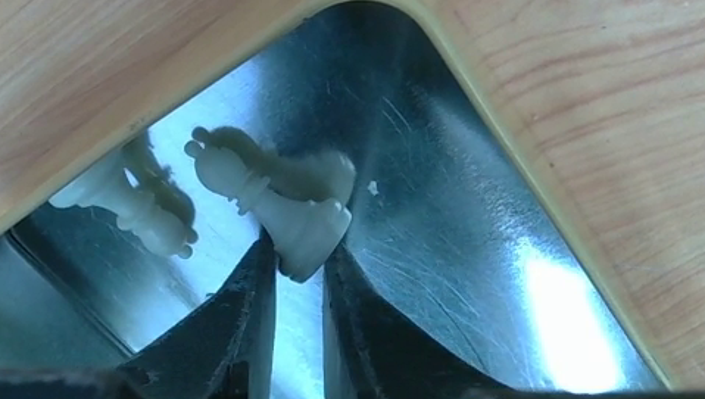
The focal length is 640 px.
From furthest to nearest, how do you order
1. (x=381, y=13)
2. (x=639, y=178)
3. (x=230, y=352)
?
(x=639, y=178)
(x=381, y=13)
(x=230, y=352)

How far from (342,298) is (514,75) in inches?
2.31

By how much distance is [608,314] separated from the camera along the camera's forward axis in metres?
0.160

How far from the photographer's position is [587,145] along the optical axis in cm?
13.8

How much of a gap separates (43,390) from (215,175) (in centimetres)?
10.7

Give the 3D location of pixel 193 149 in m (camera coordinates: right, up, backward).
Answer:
(-0.035, 0.011, -0.137)

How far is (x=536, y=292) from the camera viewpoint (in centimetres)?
15.6

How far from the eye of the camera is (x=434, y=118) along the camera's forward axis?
133 millimetres

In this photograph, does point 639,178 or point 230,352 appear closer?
point 230,352

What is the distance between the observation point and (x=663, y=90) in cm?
13.2

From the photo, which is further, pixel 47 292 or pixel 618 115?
pixel 47 292

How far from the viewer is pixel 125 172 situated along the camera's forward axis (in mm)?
138

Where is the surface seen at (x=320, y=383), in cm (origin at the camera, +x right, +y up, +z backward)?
(-0.9, -5.0, -17.3)

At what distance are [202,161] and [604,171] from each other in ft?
0.285

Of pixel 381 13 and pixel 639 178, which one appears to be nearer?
pixel 381 13

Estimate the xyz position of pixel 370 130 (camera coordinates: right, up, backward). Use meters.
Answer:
(0.003, 0.015, -0.135)

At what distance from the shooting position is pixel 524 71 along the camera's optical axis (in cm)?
13.0

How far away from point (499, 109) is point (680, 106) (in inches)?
1.44

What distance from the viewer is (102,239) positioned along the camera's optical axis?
15.1cm

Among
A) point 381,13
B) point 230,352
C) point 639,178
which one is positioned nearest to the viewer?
point 230,352

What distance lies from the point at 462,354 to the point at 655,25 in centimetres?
8.9

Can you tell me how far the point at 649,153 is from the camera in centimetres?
13.9

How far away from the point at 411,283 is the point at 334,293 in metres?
0.049
